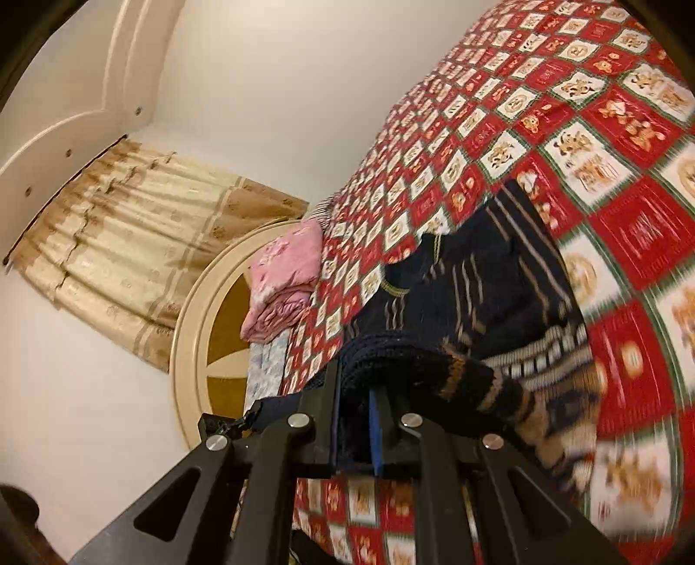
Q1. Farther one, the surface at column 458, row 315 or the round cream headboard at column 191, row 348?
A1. the round cream headboard at column 191, row 348

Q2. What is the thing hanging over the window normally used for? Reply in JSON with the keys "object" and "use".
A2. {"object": "curtain", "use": "covering a window to block light and give privacy"}

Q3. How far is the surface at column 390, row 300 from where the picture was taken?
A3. about 45.5 centimeters

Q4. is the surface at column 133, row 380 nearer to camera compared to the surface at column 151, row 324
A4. yep

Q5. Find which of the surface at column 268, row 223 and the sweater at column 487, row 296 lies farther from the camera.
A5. the surface at column 268, row 223

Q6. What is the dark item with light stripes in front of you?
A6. It is a knitted garment that looks like a sweater.

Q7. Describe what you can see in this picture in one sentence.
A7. Your gripper is over a dark striped knitted garment lying on a bed with a red and white checked cover, with folded pink fabric near the headboard and a curtain on the wall beyond.

